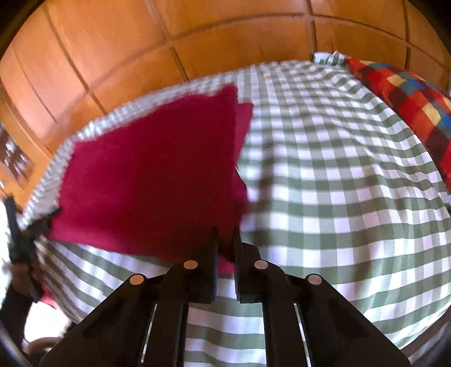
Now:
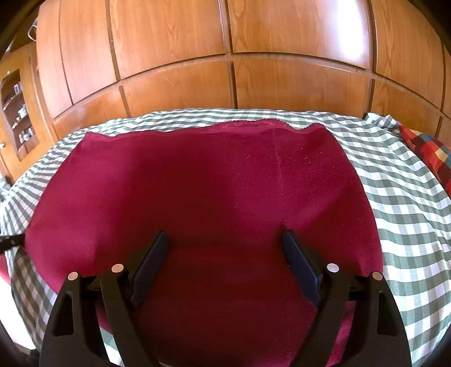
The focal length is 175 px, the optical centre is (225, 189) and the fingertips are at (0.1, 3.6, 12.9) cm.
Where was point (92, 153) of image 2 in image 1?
[83, 157]
